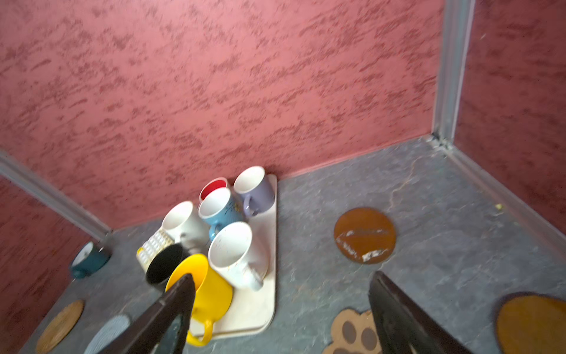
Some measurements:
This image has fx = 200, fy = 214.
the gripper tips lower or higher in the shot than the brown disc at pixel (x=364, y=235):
lower
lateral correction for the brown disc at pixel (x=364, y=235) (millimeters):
right by 164
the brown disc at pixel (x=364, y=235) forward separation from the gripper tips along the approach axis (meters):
0.221
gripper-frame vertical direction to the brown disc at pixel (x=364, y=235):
down
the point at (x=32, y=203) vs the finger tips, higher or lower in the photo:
higher
